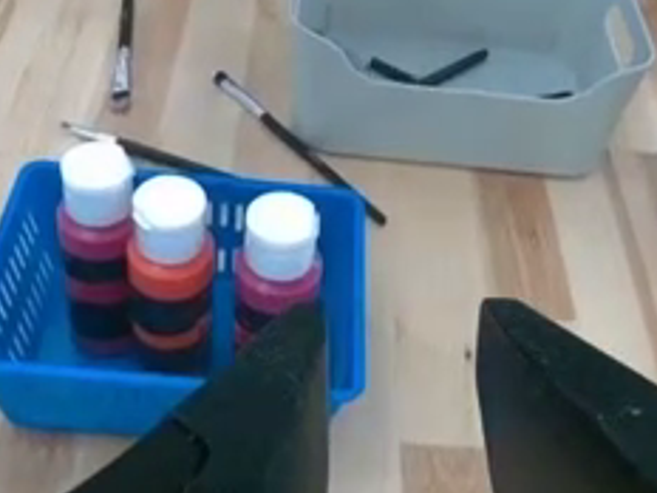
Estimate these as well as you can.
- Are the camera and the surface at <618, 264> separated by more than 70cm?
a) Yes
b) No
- b) No
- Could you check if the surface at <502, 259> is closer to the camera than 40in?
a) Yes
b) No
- a) Yes
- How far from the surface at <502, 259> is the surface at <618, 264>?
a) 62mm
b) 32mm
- a) 62mm
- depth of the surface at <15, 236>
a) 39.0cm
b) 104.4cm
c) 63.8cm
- a) 39.0cm
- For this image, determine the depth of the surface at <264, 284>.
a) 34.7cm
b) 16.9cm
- a) 34.7cm
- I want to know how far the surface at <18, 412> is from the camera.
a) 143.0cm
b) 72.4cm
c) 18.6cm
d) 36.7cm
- d) 36.7cm
